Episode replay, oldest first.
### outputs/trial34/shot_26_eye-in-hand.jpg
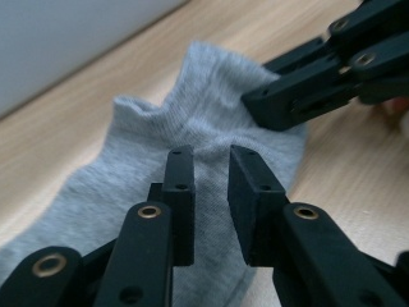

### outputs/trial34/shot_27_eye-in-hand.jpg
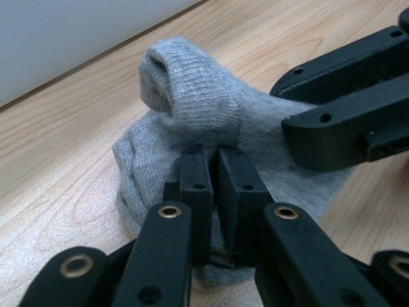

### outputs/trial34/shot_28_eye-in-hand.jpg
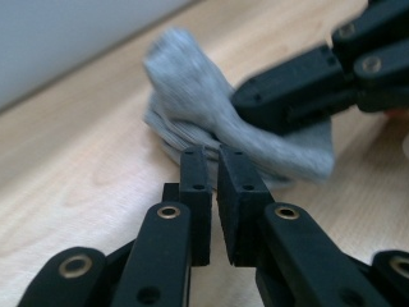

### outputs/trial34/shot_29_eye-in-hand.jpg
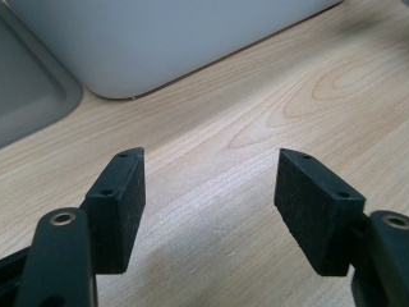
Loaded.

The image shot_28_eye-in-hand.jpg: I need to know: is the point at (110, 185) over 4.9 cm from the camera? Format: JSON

{"result": true}

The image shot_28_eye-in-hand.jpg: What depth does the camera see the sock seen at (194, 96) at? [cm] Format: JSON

{"result_cm": 9.6}

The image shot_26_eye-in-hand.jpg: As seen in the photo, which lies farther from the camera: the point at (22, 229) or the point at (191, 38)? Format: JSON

{"result": "point at (191, 38)"}

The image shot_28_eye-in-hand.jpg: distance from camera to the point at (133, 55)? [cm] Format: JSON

{"result_cm": 17.7}

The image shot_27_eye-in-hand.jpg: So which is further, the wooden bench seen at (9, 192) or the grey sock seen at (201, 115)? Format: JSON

{"result": "wooden bench"}

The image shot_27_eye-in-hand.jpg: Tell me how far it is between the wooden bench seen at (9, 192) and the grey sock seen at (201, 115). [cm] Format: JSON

{"result_cm": 8.5}

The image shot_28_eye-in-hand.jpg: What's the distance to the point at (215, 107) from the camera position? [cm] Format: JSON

{"result_cm": 9.8}

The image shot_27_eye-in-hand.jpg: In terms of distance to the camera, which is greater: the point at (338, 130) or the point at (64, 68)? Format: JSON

{"result": "point at (64, 68)"}

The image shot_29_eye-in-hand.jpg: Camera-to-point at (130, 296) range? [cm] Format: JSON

{"result_cm": 10.6}

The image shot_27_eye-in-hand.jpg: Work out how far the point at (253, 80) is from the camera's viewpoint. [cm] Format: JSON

{"result_cm": 17.1}

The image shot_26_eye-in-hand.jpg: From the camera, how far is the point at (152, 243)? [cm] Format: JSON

{"result_cm": 5.6}

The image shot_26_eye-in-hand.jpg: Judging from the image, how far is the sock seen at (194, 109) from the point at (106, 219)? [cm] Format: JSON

{"result_cm": 5.1}

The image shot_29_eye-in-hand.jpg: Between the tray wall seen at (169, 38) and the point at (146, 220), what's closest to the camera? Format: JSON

{"result": "point at (146, 220)"}

